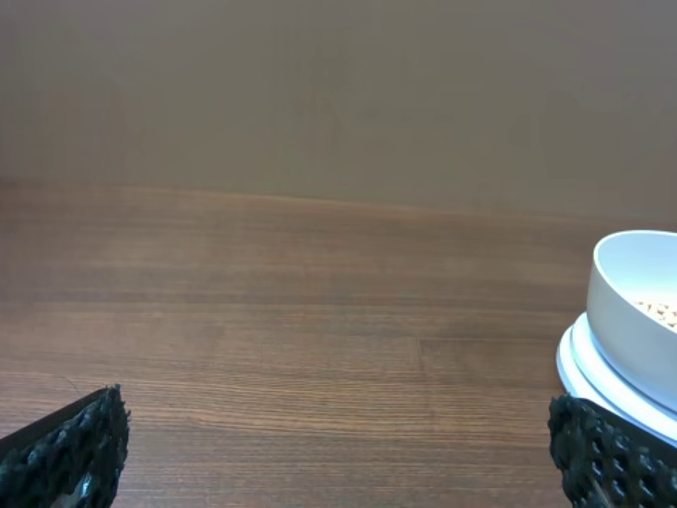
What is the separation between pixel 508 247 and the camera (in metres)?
0.536

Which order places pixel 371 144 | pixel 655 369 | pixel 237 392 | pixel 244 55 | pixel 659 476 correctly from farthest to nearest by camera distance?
1. pixel 371 144
2. pixel 244 55
3. pixel 237 392
4. pixel 655 369
5. pixel 659 476

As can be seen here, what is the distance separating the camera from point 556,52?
1.732 ft

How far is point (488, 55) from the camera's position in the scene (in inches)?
20.91

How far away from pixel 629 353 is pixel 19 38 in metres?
0.669

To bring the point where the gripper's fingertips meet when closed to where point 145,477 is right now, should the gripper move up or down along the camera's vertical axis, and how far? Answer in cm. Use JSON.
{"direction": "down", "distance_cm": 9.3}

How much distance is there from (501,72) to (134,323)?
1.579ft

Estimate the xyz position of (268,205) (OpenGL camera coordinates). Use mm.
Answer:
(-89, 62, -589)

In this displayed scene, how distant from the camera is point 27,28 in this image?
518 millimetres

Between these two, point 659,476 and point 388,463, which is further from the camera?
point 388,463

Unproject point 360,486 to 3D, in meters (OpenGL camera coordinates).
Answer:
(0.013, -0.135, -0.265)

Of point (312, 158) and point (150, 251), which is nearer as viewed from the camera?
point (150, 251)

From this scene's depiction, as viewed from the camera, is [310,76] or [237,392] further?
[310,76]

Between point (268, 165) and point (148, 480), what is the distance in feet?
1.371

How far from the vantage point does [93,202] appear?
1.839 feet

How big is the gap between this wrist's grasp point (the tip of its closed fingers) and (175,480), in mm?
213

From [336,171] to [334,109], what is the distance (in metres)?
0.080

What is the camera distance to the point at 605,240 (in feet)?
1.094

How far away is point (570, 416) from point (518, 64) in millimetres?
538

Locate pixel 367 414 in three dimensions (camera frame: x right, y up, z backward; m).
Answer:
(0.020, -0.109, -0.310)

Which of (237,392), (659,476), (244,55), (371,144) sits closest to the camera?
(659,476)

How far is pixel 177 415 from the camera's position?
0.299m

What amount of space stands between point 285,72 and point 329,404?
0.394m

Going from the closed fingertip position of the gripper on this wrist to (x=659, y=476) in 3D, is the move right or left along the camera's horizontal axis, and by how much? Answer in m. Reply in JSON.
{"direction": "right", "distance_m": 0.047}

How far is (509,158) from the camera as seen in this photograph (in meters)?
0.594

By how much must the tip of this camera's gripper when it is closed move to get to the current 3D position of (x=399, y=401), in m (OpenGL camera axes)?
(0.042, -0.070, -0.227)

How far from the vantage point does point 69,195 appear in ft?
1.887
